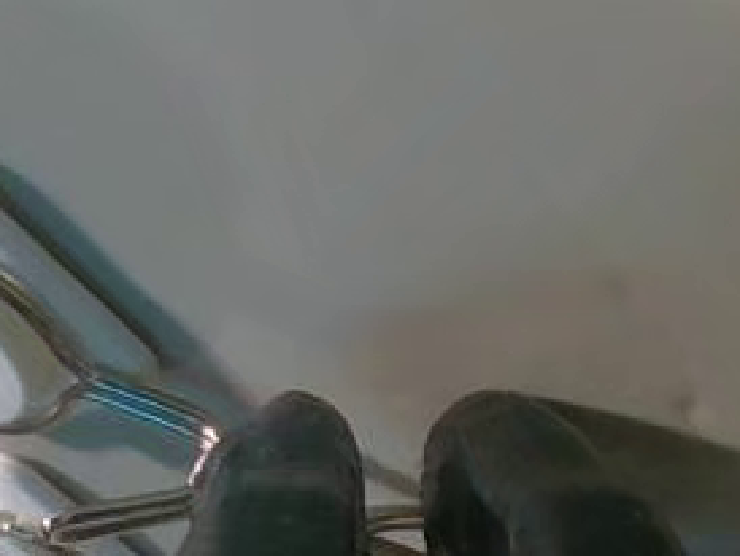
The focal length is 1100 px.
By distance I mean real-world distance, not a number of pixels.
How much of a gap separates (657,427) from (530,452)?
0.059 ft

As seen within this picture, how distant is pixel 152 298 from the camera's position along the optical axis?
0.385 ft

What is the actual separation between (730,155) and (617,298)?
1.7 centimetres

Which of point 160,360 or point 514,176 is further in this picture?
point 160,360

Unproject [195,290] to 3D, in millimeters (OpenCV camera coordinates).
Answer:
(-18, 1, 113)

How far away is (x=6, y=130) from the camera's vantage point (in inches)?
4.18

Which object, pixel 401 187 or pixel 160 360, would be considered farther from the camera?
pixel 160 360

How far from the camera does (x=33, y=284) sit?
4.53 inches

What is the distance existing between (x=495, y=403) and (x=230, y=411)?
1.64 inches

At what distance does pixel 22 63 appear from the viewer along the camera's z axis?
0.320 ft

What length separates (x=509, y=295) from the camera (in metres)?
0.09

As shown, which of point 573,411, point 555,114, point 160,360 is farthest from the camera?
point 160,360

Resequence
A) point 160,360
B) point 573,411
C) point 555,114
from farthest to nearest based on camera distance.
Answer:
point 160,360
point 573,411
point 555,114

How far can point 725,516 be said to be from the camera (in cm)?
10.3

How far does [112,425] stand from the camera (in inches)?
5.72

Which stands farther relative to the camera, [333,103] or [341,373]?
[341,373]

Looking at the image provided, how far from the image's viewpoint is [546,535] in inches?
2.86

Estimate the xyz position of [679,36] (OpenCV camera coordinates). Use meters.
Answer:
(0.020, -0.015, 0.073)

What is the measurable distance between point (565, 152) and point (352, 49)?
0.02 meters

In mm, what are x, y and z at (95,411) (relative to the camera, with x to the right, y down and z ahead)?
(-36, 17, 140)

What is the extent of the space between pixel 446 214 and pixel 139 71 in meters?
0.03

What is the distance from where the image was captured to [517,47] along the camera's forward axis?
0.253 feet
